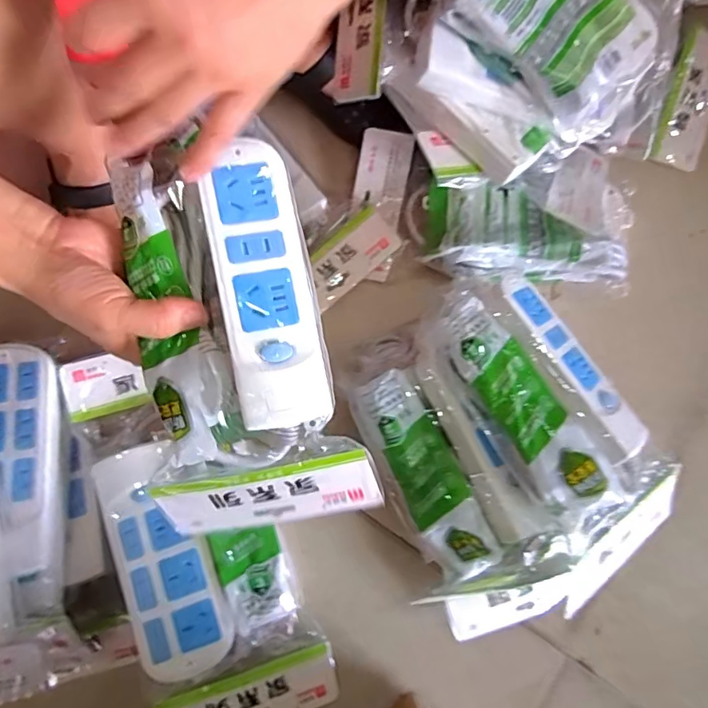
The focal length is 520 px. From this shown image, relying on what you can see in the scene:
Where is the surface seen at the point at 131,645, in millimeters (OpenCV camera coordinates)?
(-205, 268, 483)

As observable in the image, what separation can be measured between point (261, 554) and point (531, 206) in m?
0.415

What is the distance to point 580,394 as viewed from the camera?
1.338ft

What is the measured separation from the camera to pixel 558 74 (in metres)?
0.426

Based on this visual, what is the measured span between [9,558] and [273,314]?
294 mm

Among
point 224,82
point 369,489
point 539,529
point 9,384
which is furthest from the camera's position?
point 9,384

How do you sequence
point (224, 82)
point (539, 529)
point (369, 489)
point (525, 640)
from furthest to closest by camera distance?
point (525, 640), point (539, 529), point (369, 489), point (224, 82)

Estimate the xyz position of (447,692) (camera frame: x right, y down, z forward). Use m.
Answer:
(0.085, 0.309, 0.479)

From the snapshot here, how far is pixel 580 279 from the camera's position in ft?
1.744

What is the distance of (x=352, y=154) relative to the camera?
56.3 centimetres

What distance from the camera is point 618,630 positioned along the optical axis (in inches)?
19.05

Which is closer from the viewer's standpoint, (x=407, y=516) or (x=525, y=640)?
(x=407, y=516)

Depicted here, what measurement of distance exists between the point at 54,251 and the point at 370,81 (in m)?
0.310

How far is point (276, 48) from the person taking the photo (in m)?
0.255

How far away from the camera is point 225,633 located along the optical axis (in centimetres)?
43.2

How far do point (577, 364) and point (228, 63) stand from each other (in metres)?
0.334

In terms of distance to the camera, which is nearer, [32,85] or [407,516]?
[32,85]

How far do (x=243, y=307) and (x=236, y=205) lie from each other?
6.0cm

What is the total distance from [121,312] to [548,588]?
41.7 centimetres

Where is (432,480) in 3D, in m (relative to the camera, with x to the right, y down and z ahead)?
(0.063, 0.101, 0.420)

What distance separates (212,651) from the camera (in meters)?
0.429

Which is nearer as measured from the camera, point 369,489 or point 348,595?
point 369,489

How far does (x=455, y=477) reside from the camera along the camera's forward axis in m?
0.416
